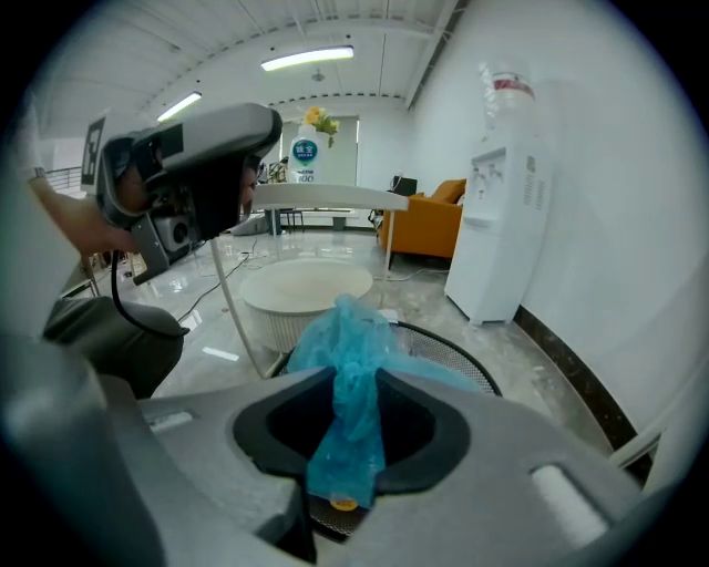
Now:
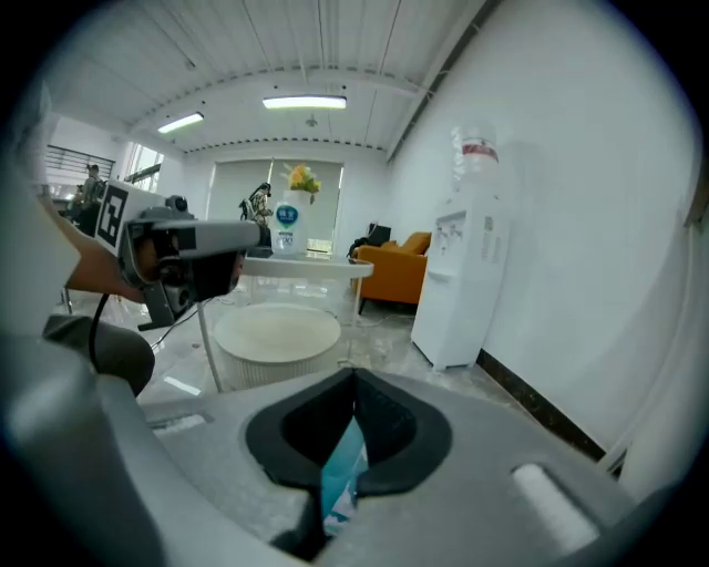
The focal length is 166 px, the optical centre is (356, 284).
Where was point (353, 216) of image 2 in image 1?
[375, 169]
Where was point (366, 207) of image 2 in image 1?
[388, 159]
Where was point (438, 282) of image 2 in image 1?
[476, 229]
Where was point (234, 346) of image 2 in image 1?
[261, 300]
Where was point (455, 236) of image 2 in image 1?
[495, 177]
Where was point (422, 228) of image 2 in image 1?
[453, 177]
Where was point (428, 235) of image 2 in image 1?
[461, 182]
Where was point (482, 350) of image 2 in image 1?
[521, 307]
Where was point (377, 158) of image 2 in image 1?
[395, 107]
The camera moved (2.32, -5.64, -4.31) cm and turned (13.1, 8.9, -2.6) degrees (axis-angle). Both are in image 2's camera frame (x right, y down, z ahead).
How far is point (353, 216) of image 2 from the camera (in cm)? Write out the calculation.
Match in image 1: (375, 169)
Lens distortion: too large to triangulate
Depth by eye ≈ 368.4 cm
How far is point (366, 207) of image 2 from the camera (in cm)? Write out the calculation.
Match in image 1: (388, 159)
Lens distortion: too large to triangulate
Depth by eye ≈ 365.0 cm
